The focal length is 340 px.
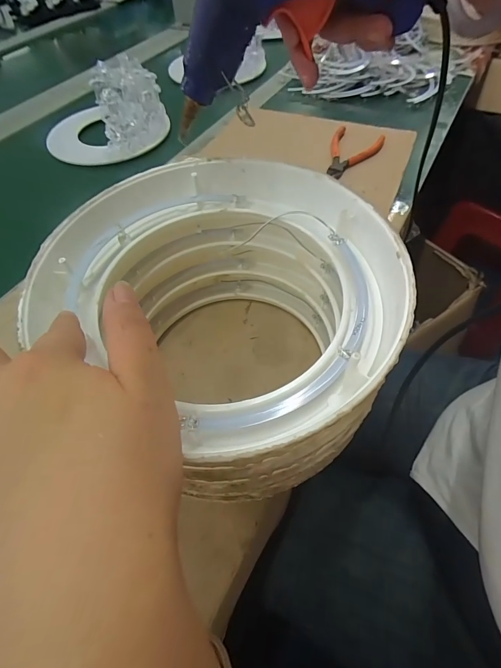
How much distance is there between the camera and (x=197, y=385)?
0.30m

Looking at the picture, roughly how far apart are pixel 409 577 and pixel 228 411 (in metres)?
0.25

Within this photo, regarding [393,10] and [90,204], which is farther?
[90,204]

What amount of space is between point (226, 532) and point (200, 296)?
0.20 meters

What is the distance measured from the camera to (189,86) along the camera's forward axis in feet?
0.63

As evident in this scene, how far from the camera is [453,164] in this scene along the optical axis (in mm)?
759

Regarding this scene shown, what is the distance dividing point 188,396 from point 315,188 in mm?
193

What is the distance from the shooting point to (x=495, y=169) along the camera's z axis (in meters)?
0.76

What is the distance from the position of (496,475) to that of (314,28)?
0.26 metres

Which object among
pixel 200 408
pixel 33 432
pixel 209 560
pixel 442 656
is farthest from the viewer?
pixel 442 656

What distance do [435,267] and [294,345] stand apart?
0.70 m

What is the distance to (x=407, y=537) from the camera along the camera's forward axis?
0.31m

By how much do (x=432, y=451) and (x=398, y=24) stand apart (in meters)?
0.34

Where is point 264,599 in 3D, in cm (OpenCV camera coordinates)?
(1.4, 25.5, 32.9)

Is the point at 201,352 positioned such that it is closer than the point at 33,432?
No

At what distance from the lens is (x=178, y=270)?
30.4 centimetres

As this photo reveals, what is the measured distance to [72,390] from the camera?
11.1 centimetres

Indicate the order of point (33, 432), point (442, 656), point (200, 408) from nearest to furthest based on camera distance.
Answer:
point (33, 432) < point (200, 408) < point (442, 656)

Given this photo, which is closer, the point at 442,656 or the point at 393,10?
the point at 393,10

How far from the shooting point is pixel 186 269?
12.07 inches

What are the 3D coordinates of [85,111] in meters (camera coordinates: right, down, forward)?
(-0.288, -0.388, 0.597)

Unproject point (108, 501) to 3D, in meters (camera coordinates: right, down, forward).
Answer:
(-0.038, 0.045, 0.091)

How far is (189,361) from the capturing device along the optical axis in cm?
31.1
